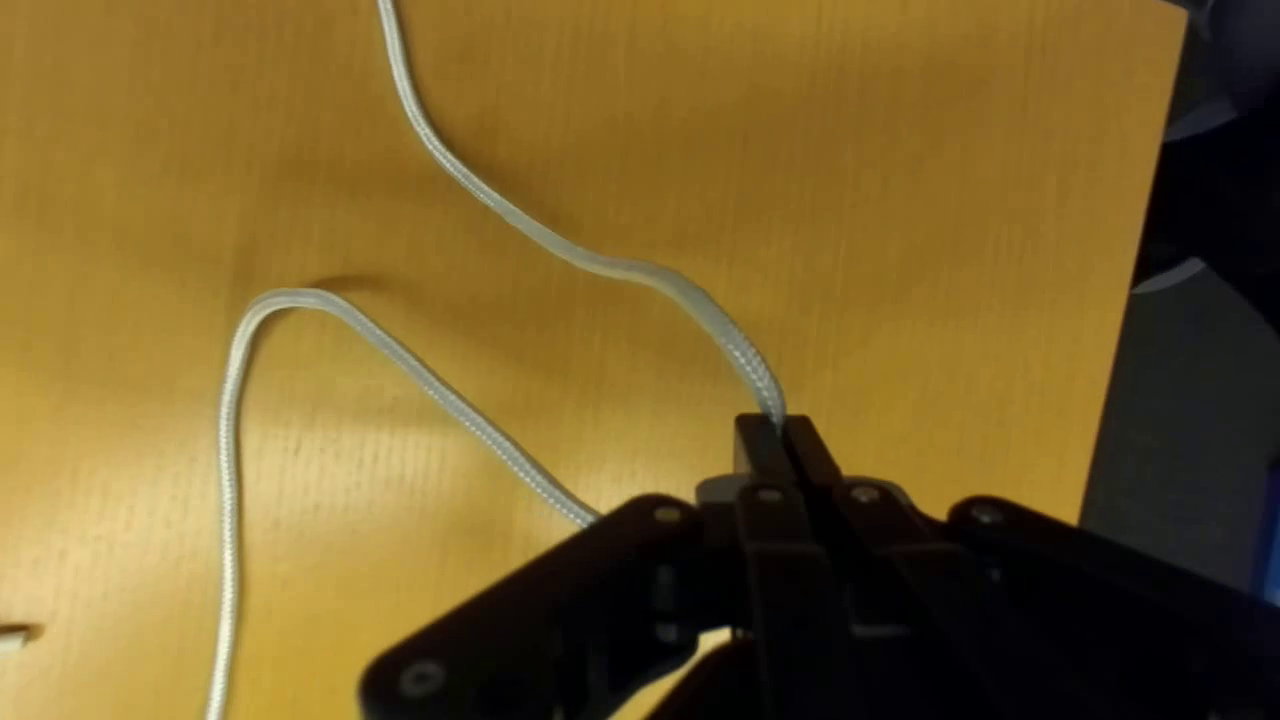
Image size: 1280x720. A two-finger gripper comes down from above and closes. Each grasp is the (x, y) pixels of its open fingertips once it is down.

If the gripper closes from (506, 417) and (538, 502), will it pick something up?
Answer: No

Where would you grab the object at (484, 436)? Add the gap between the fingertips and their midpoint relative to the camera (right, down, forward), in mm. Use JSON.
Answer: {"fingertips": [[491, 492], [549, 424]], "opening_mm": 35, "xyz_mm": [-50, 38, 297]}

